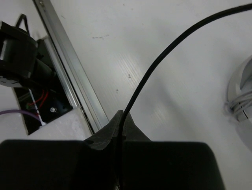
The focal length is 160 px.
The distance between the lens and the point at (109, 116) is 32.4 cm.
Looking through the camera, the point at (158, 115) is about 31.3 cm away.
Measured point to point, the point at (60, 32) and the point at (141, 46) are 21.4 cm apart.
